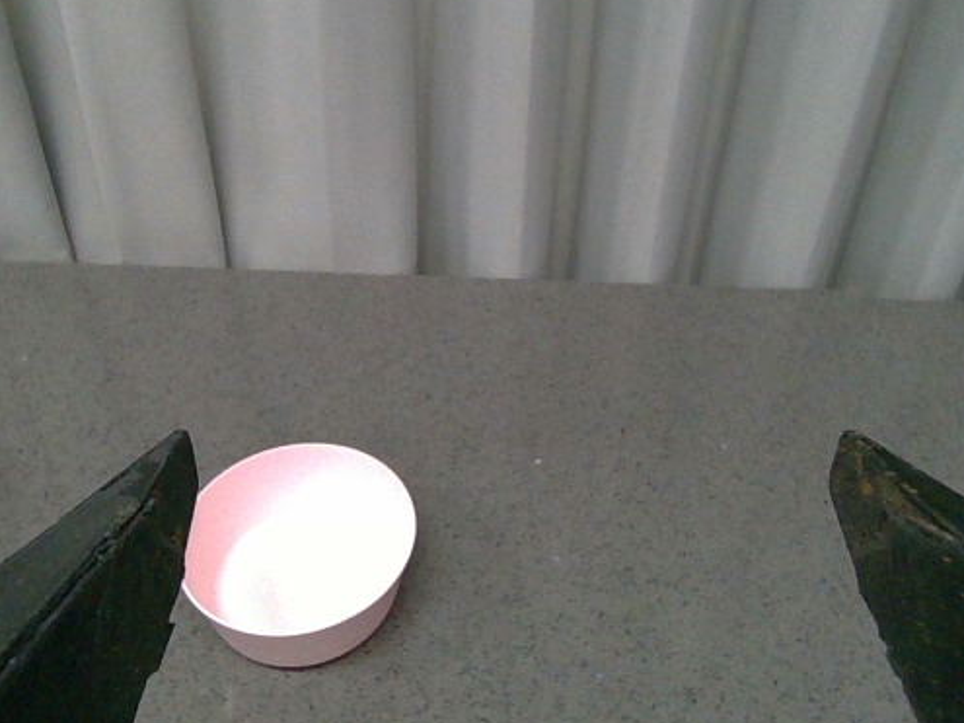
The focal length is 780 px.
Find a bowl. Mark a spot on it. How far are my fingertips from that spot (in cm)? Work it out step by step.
Where the fingertips would meet: pixel (496, 450), depth ≈ 10.0 cm
Bowl: pixel (298, 552), depth ≈ 43.7 cm
Forward = object depth - fingertip depth = 43.7 - 10.0 = 33.7 cm
Right of the fingertips ≈ -8.5 cm
Down from the fingertips ≈ 13.3 cm
Total distance = √(forward² + right² + down²) = √(33.7² + (-8.5)² + 13.3²) = 37.2 cm
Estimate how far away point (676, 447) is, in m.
0.517
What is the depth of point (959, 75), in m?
0.618
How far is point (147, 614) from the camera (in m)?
0.085
